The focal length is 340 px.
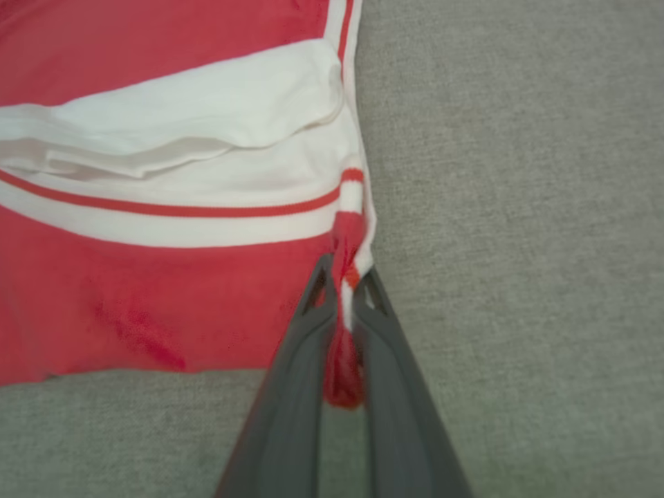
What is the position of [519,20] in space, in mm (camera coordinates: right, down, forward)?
(81, -99, 139)

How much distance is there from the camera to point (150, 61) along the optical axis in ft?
0.481

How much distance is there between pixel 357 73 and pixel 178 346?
0.397ft

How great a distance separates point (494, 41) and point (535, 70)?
0.84 inches

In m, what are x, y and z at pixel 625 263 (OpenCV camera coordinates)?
(0.094, 0.005, 0.101)

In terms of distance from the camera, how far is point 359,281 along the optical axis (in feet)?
0.295

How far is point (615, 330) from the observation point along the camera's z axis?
96mm

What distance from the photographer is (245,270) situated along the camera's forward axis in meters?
0.109

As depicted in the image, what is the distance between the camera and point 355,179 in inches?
4.05

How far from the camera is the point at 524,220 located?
109mm

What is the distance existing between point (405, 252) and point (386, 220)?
13mm

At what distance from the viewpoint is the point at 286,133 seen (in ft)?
0.378

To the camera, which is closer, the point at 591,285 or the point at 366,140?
the point at 591,285

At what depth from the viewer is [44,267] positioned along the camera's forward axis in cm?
11.6

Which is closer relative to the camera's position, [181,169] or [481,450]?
[481,450]

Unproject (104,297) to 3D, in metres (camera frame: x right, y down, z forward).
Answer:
(-0.074, 0.016, 0.111)

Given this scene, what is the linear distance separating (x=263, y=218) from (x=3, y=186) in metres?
0.096

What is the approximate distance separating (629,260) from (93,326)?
0.172m

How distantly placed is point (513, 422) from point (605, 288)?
5.1 centimetres

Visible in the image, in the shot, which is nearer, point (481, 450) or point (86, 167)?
point (481, 450)

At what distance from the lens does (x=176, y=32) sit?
0.151m
